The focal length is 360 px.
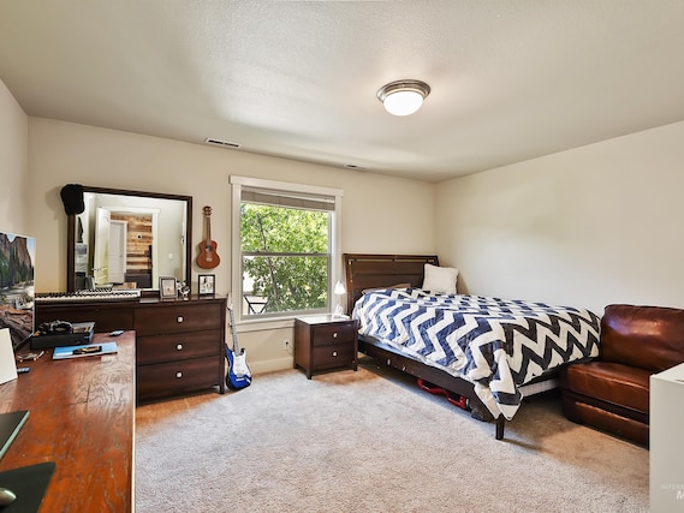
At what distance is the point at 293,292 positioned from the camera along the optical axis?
4.21 meters

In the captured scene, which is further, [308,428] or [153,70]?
[308,428]

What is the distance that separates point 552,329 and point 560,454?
0.89m

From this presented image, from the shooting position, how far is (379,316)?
3.79 m

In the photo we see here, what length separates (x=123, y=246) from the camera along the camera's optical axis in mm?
3142

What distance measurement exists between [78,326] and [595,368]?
139 inches

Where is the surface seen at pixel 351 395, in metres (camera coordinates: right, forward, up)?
(0.08, 3.20, -1.25)

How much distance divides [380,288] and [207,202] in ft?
7.49

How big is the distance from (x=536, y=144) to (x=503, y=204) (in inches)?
36.5

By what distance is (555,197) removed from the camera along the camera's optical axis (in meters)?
3.77

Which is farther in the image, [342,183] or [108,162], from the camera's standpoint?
[342,183]

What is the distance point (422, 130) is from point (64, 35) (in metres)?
2.49

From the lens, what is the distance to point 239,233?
3.71 metres

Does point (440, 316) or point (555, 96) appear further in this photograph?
point (440, 316)

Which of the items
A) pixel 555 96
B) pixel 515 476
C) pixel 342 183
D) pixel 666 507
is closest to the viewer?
pixel 666 507

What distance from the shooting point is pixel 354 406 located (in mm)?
2966

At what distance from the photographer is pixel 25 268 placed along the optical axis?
197 centimetres

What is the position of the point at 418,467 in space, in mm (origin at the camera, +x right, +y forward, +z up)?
(455, 2119, -1254)

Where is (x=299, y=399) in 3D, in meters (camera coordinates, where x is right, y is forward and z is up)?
(-0.37, 3.09, -1.24)

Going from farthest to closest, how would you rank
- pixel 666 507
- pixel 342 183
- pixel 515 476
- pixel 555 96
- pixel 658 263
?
1. pixel 342 183
2. pixel 658 263
3. pixel 555 96
4. pixel 515 476
5. pixel 666 507

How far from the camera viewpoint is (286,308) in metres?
4.15

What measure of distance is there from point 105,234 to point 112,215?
18 centimetres

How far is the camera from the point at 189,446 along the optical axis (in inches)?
90.3
